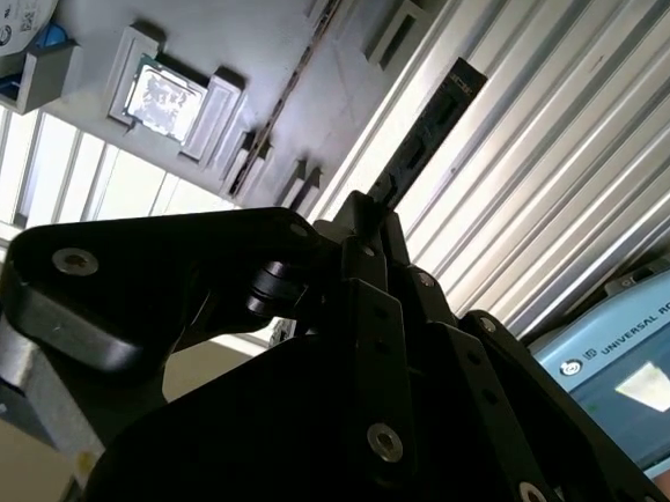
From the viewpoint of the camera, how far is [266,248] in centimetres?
9.8

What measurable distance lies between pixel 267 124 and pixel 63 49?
11.1cm

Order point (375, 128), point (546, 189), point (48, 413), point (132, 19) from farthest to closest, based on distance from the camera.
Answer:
point (546, 189) > point (375, 128) > point (132, 19) > point (48, 413)

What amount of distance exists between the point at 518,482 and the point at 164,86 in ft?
0.816

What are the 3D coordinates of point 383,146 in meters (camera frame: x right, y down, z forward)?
(0.030, -0.066, 0.285)

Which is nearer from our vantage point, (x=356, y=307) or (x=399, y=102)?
(x=356, y=307)

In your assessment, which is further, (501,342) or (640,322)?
(640,322)

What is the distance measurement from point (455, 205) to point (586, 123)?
0.308 feet

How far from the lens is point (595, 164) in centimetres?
29.2

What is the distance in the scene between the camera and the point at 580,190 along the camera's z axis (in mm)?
303

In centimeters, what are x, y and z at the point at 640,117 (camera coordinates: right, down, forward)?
(18.9, -8.3, 27.4)

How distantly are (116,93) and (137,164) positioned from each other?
2.03 inches

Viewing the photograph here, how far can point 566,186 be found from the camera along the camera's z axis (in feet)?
0.987

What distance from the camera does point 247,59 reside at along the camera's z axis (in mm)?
250

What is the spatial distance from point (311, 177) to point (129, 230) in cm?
19.9

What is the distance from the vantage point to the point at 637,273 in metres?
0.322

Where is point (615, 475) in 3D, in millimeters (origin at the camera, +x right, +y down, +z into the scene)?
(49, 39, 79)

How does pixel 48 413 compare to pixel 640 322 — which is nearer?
pixel 48 413

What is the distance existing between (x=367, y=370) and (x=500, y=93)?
242 mm

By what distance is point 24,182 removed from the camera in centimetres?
29.6

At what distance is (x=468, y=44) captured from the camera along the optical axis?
25.1cm

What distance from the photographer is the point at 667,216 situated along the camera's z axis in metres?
0.314

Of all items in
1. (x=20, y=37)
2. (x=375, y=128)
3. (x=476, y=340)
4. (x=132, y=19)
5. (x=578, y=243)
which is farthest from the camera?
(x=578, y=243)
